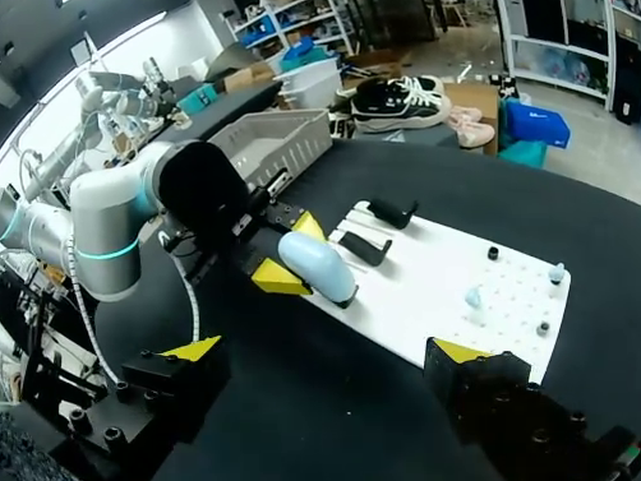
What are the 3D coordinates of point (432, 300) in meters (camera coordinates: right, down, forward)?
(0.112, 0.060, 0.249)

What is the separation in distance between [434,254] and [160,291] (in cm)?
46.8

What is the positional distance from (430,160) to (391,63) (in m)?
2.56

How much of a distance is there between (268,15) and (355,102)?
154.95 inches

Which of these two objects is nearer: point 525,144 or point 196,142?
point 196,142

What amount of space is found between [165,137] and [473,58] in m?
3.67

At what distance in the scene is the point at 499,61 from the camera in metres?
2.27

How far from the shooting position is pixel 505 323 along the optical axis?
20.2 cm

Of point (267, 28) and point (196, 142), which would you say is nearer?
point (196, 142)

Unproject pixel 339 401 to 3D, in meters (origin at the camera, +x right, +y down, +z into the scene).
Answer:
(0.017, 0.154, 0.225)

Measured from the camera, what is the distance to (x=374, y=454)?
0.586 ft

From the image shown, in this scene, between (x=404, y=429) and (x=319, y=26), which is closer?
(x=404, y=429)

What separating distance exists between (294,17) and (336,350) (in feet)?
14.01

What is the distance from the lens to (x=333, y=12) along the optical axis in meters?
2.47

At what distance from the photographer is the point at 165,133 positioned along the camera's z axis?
1.80 meters

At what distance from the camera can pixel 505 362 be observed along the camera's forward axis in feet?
0.21

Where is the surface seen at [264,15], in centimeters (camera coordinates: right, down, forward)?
(-89.1, -349.7, 304.3)

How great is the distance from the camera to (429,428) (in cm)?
17.8

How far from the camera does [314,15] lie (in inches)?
106.08

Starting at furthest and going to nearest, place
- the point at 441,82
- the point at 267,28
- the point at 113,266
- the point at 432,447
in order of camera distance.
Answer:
the point at 267,28 > the point at 441,82 > the point at 113,266 > the point at 432,447

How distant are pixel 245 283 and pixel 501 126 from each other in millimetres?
1331

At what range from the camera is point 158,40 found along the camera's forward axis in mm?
2952

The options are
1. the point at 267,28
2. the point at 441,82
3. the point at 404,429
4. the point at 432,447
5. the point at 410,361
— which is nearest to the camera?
the point at 432,447
